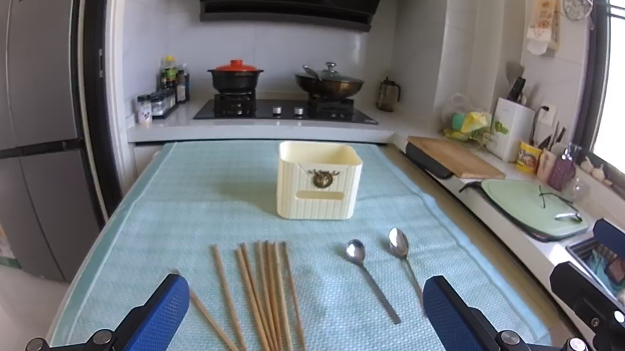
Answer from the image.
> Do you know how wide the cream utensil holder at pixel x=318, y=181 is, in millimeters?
approx. 158 millimeters
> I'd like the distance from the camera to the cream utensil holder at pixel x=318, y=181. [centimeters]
approx. 53.0 centimeters
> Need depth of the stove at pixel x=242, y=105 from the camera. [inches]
approx. 44.7 inches
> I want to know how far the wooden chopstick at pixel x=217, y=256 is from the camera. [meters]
approx. 0.451 meters
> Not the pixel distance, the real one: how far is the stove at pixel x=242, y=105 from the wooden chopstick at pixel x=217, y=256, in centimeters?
approx. 85.3 centimeters
